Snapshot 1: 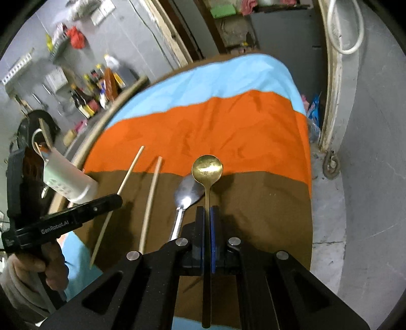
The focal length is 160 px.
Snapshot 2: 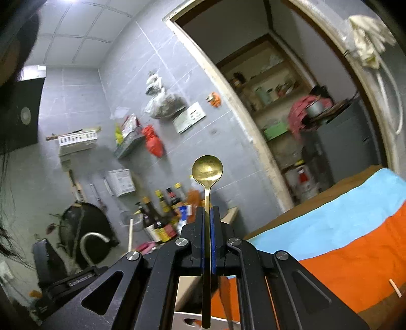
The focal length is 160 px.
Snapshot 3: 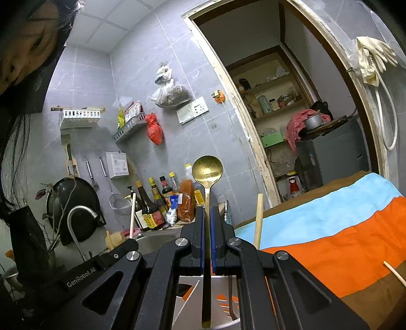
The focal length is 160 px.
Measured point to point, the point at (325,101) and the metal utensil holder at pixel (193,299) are 188.1 cm apart.
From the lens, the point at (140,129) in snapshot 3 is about 92.2 cm away.
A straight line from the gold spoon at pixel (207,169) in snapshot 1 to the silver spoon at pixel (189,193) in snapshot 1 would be 3.9 cm long.
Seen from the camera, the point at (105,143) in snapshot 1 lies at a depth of 35.6 cm.
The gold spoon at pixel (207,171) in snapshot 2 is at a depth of 14.1 cm.
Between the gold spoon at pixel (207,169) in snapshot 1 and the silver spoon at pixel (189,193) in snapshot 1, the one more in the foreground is the gold spoon.
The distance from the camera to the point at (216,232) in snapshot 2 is 8.9 cm.
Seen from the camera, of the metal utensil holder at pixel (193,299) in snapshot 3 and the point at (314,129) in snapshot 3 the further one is the point at (314,129) in snapshot 3.
